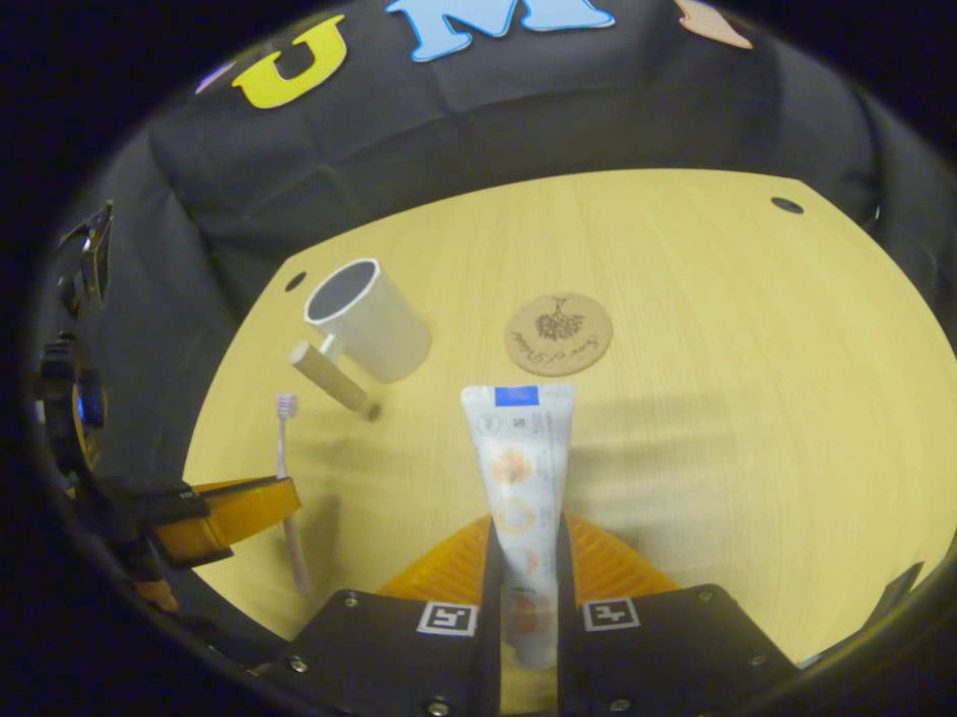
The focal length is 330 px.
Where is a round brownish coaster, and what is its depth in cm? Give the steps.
Location: (558, 329)
Opposite edges: (505, 345), (611, 324)
Apparent size = sqrt((611 - 505)**2 + (345 - 324)**2) = 108 px
Actual size ~ 9.3 cm
Distance = focal length * actual size / apparent size = 330 * 9.3 / 108 = 28.4 cm
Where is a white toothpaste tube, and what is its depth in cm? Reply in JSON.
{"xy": [517, 416], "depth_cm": 11.7}
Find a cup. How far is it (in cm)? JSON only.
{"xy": [366, 321], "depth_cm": 21.9}
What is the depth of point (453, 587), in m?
0.084
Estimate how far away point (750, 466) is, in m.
0.175
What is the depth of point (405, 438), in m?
0.251
